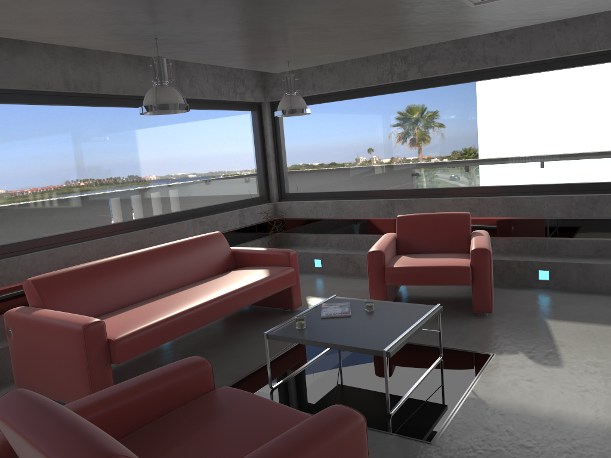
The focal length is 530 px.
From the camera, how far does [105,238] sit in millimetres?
5531

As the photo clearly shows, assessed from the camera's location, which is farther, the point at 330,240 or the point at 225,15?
the point at 330,240

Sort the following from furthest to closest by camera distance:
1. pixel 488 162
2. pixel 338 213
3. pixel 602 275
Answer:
pixel 338 213 → pixel 488 162 → pixel 602 275

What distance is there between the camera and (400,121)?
6.92m

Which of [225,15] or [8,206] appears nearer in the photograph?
[225,15]

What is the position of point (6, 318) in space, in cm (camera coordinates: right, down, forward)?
(-228, 69, 404)

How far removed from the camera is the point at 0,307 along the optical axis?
4.64 meters

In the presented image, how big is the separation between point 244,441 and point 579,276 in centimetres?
459

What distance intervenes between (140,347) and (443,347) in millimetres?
2389

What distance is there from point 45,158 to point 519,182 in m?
5.18

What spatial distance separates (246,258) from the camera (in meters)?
5.83

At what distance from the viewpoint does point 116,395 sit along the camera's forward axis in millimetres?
2384

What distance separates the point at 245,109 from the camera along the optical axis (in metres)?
7.57

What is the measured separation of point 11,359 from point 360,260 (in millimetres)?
4162

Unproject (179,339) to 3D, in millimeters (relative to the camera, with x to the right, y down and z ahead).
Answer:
(-1213, 1063, 5110)

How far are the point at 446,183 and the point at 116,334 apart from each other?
14.8 ft

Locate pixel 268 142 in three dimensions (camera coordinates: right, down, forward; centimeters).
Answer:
(-55, -129, 788)

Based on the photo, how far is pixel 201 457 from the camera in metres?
2.12

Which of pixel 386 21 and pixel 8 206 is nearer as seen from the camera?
pixel 386 21

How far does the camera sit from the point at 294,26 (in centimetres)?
407

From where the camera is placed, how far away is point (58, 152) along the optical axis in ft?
17.2

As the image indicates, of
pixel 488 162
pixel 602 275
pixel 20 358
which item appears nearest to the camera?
pixel 20 358

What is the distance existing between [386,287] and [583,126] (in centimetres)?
287
